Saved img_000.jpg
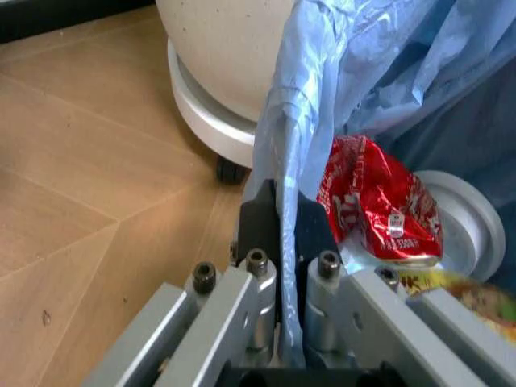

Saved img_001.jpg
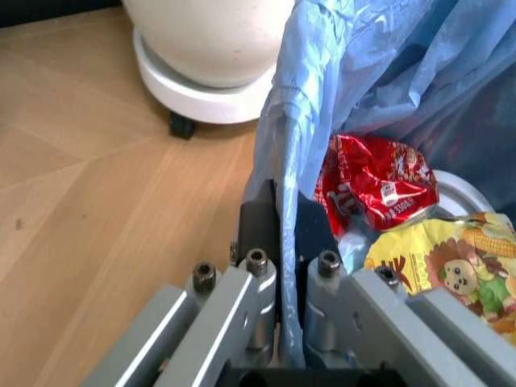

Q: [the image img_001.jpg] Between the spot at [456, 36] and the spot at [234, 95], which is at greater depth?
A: Ranking the spot at [456, 36] and the spot at [234, 95] by depth, the farther comes out as the spot at [234, 95].
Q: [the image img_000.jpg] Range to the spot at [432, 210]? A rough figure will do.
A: The spot at [432, 210] is at a depth of 19 cm.
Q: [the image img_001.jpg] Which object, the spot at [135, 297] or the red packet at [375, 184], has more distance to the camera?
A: Of the spot at [135, 297] and the red packet at [375, 184], the more distant from the viewpoint is the spot at [135, 297].
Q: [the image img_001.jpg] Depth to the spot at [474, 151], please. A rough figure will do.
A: The camera's distance to the spot at [474, 151] comes out to 19 cm.
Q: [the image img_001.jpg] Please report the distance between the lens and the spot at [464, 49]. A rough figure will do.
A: The z-distance from the camera to the spot at [464, 49] is 17 cm.
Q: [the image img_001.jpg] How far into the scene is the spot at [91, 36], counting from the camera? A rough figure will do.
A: The photo places the spot at [91, 36] at a depth of 70 cm.
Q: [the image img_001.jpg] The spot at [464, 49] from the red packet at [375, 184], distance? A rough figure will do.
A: The estimated distance from the red packet at [375, 184] to the spot at [464, 49] is 8 cm.
